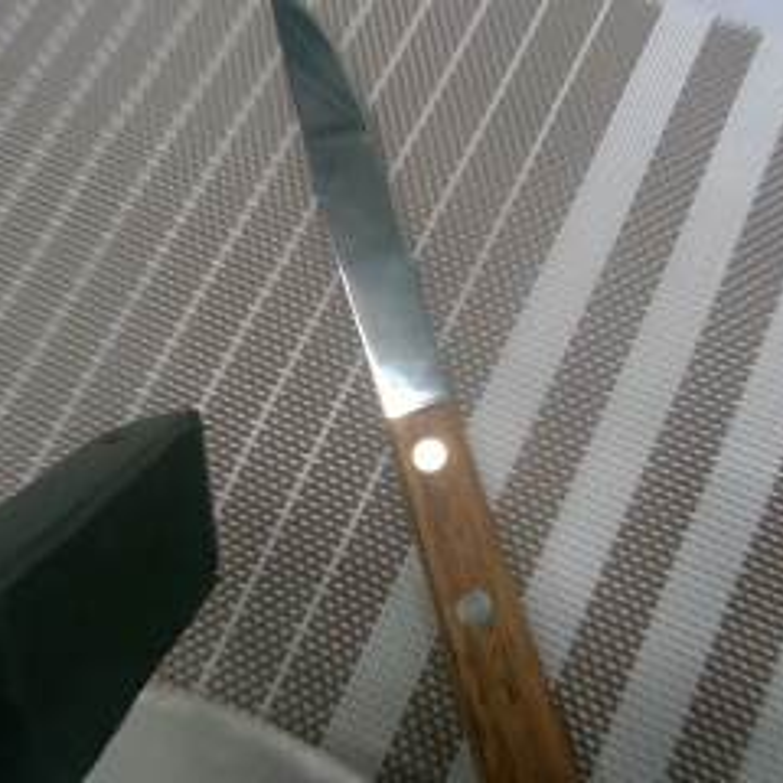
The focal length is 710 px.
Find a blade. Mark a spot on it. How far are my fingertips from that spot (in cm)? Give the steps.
Where the fingertips would meet: pixel (554, 432), depth ≈ 11.2 cm
Blade: pixel (344, 154), depth ≈ 15.1 cm
Forward = object depth - fingertip depth = 15.1 - 11.2 = 3.9 cm
Right of the fingertips ≈ -4.2 cm
Down from the fingertips ≈ -5.7 cm
Total distance = √(forward² + right² + down²) = √(3.9² + (-4.2)² + (-5.7)²) = 8.1 cm
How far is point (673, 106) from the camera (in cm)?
15.1
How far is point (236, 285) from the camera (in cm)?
14.6
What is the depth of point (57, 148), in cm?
15.7
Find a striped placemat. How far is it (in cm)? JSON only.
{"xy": [765, 246], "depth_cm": 14.2}
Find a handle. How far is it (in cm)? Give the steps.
Position in the image: (520, 745)
Edges: (438, 611), (514, 589)
Size in the image = √((514 - 438)² + (611 - 589)²) = 79 px
Physical size ≈ 1.4 cm
Depth = focal length × physical size / size in the image = 710 × 1.4 / 79 = 12.6 cm
